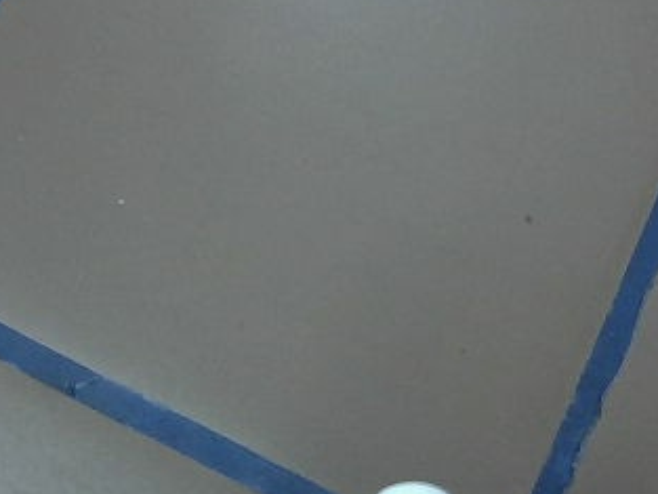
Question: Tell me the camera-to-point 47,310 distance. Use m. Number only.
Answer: 0.306

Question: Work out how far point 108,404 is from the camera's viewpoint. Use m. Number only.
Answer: 0.296

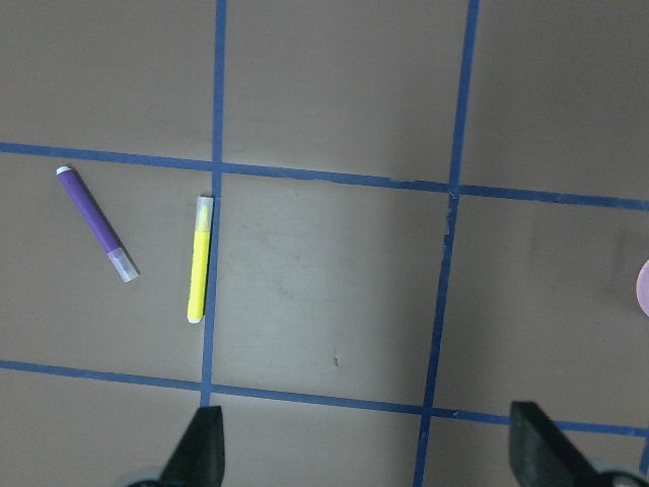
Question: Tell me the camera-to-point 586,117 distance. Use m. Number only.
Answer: 0.457

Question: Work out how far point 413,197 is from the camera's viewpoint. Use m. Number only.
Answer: 0.476

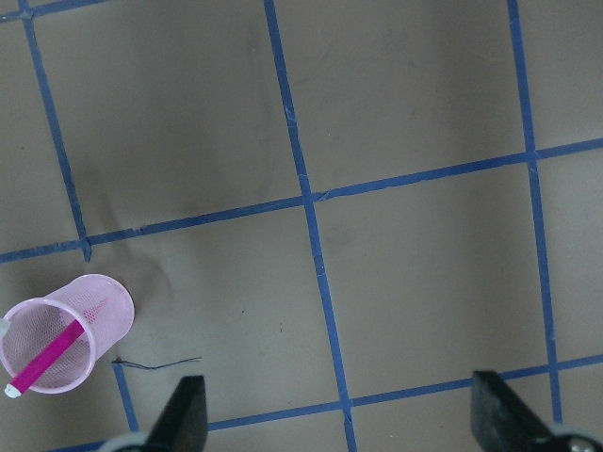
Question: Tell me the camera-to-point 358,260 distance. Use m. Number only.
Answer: 0.477

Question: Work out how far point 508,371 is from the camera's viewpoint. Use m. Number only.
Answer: 0.496

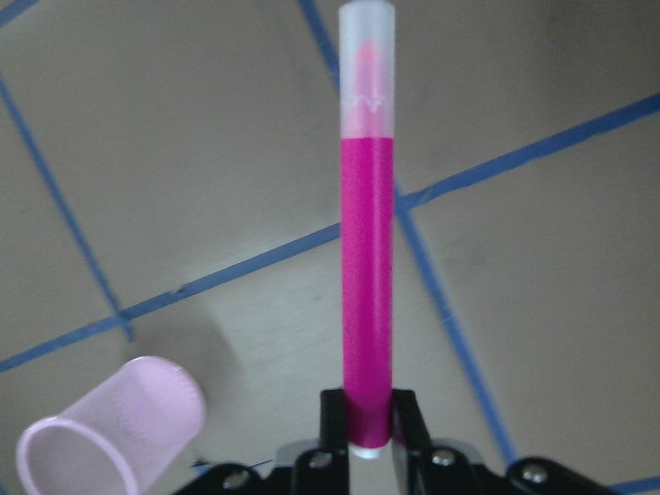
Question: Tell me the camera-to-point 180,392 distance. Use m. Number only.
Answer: 0.374

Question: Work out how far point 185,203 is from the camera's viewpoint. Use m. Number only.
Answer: 0.347

